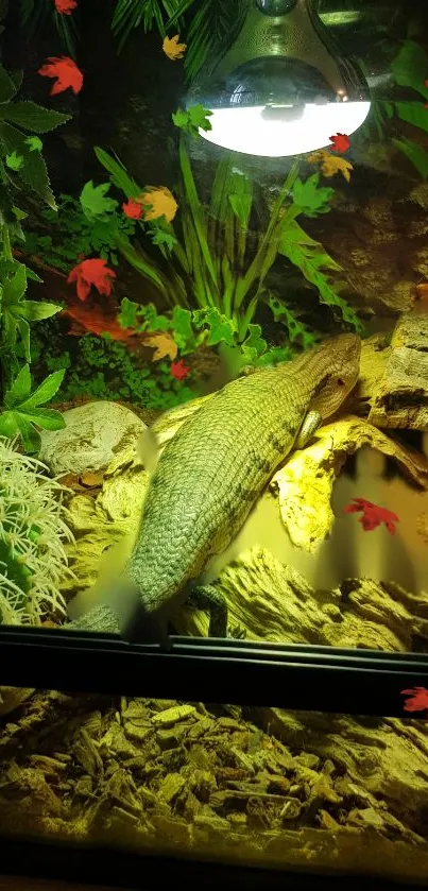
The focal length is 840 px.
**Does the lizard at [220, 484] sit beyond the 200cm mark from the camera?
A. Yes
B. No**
B

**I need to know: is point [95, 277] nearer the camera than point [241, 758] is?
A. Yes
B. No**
B

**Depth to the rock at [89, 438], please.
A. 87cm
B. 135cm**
A

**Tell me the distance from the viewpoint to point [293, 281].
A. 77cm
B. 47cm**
A

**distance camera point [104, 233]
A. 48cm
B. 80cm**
B

